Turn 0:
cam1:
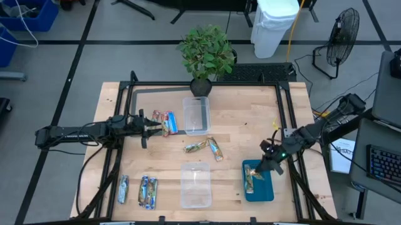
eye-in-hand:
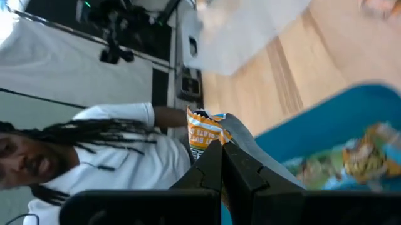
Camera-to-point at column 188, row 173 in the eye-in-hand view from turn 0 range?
2.7 inches
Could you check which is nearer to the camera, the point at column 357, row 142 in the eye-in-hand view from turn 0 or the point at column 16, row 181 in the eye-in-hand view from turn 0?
the point at column 357, row 142 in the eye-in-hand view from turn 0
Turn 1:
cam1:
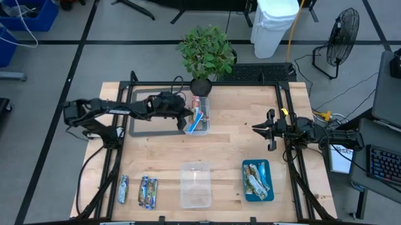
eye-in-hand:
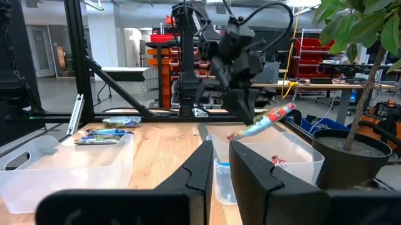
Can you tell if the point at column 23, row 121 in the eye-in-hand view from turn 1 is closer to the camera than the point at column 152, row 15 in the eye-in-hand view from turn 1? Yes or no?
yes
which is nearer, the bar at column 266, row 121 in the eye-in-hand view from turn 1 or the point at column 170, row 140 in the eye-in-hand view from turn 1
the bar at column 266, row 121 in the eye-in-hand view from turn 1
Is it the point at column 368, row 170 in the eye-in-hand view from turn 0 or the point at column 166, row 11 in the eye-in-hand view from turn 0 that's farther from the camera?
the point at column 166, row 11 in the eye-in-hand view from turn 0
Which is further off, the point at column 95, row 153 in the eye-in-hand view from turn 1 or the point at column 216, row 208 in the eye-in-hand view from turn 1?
the point at column 95, row 153 in the eye-in-hand view from turn 1
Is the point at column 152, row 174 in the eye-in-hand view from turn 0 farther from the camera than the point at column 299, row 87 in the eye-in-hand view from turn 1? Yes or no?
no
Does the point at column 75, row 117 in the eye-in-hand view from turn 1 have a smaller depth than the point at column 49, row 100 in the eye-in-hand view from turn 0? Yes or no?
yes
